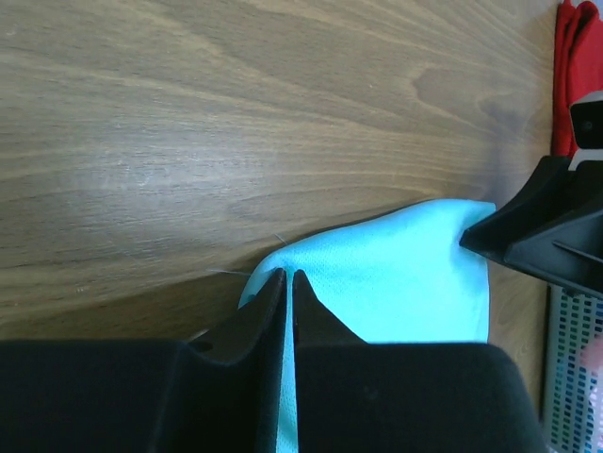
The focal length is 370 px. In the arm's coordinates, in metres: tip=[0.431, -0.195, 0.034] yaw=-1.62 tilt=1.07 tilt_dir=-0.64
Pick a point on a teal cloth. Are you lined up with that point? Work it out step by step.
Teal cloth: pixel (394, 274)
Spot straight below the gripper: (265, 273)
Error right in the image ≈ 0.081 m
Error up in the image ≈ -0.009 m
Image right, in the arm's axes = (cos(yaw), sin(yaw)) = (cos(-1.62), sin(-1.62)) = (-0.049, -0.999)
Image up, in the arm's axes = (-sin(yaw), cos(yaw)) = (0.999, -0.049)
Move = error right · image right + error up · image up = 0.081 · (-0.049, -0.999) + (-0.009) · (0.999, -0.049) = (-0.013, -0.080) m
Goal = tip + move = (0.431, -0.195) + (-0.013, -0.080) = (0.418, -0.275) m
Distance to move = √((-0.013)² + (-0.080)²) = 0.081 m
Lined up (within 0.02 m)? 0.081 ≥ 0.02, so no
